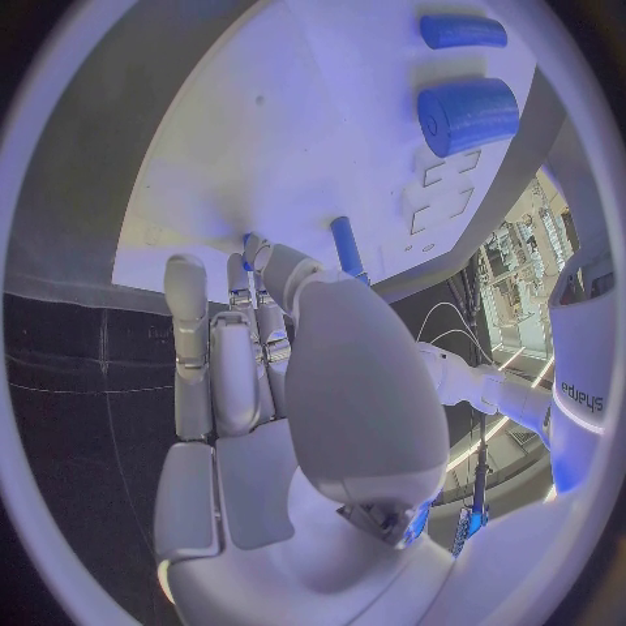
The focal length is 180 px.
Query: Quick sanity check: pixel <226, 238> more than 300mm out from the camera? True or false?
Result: False
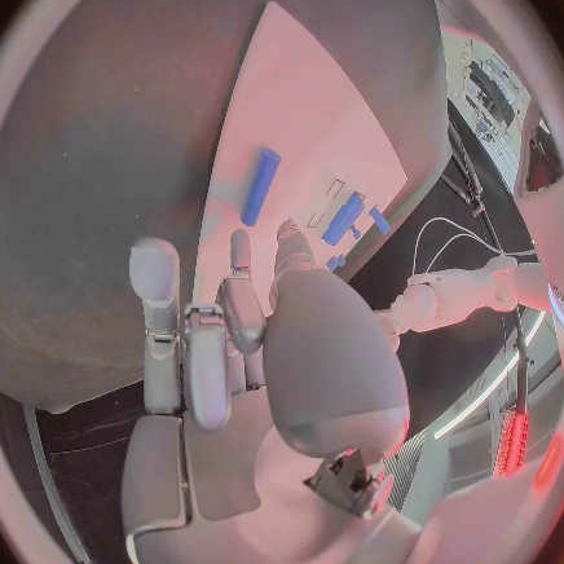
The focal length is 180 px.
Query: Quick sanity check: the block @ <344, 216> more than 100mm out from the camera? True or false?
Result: True
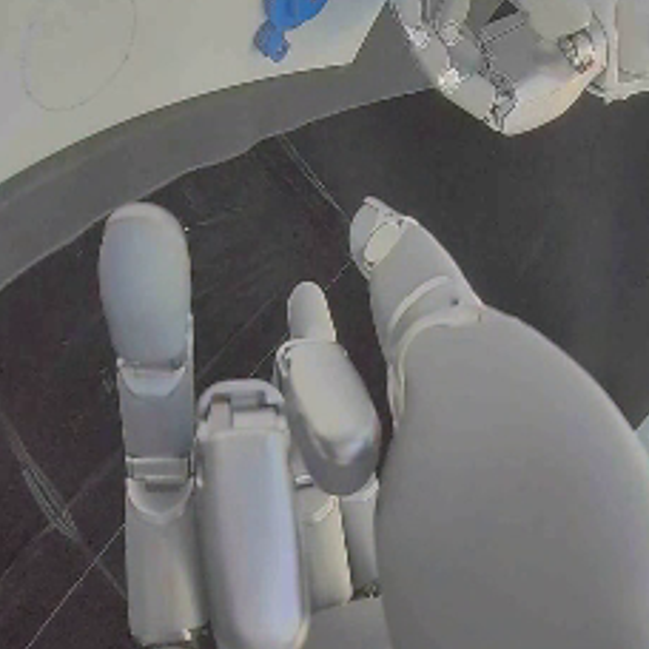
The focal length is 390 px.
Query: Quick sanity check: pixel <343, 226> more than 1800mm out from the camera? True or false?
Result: False
